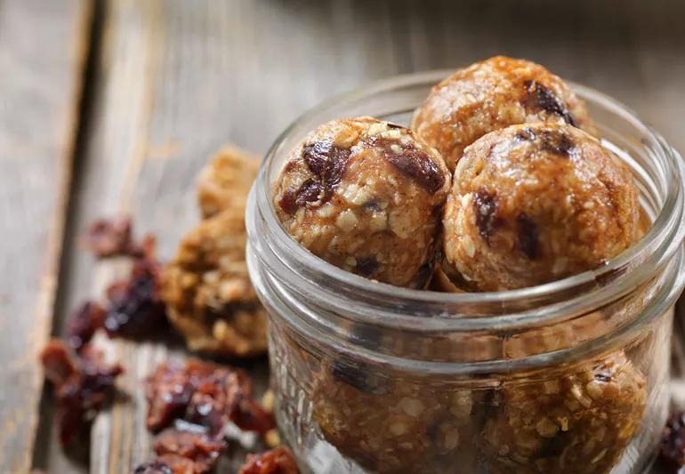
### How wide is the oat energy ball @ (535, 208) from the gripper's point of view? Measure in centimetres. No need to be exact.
4 centimetres, roughly.

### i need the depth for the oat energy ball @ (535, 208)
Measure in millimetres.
The depth is 261 millimetres.

